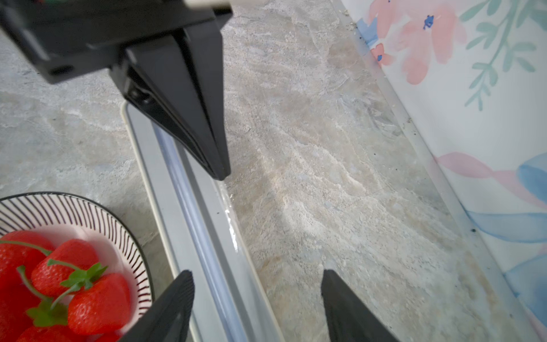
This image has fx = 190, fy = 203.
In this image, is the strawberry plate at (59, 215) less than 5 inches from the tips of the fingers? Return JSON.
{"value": false}
